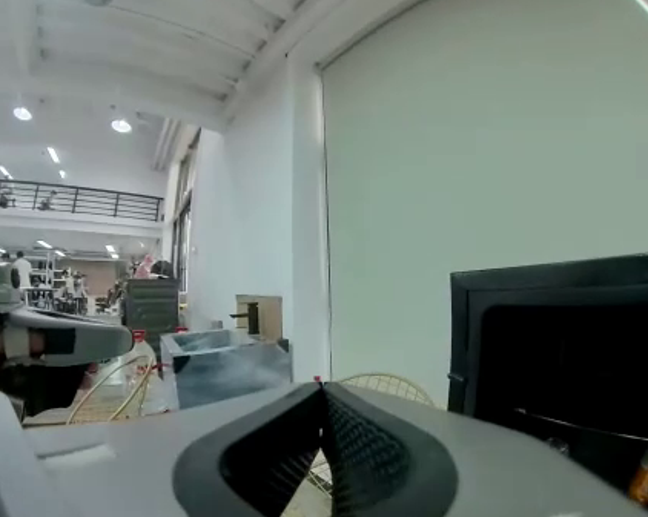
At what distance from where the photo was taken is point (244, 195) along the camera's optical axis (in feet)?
5.23

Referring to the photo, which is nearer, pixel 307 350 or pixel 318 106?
pixel 307 350

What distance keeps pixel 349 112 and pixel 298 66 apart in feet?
2.12

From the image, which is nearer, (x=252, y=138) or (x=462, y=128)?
(x=462, y=128)

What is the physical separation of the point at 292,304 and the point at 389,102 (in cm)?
114.0

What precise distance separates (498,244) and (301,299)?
2.894ft

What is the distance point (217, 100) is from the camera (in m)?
2.17

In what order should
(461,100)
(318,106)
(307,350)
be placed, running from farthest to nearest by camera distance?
(318,106)
(307,350)
(461,100)

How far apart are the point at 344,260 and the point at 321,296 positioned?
0.762 ft

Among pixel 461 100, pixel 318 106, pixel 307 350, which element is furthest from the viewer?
pixel 318 106

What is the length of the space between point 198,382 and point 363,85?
5.657ft

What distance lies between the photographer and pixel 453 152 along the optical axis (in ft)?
2.68

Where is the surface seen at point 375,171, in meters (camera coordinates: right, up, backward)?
(0.252, 0.432, -1.091)

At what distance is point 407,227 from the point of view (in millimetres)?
952

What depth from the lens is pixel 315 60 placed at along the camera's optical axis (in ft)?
4.73

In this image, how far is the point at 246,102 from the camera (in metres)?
1.86

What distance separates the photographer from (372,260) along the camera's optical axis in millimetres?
1068

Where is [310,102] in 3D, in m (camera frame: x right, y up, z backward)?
(-0.086, 1.054, -1.399)

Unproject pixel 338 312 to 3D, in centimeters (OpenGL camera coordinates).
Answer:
(7.6, -28.0, -118.0)

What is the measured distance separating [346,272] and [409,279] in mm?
340

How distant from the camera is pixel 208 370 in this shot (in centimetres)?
83.3

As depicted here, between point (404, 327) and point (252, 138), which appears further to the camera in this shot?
point (252, 138)

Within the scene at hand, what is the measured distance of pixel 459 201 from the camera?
2.614 feet
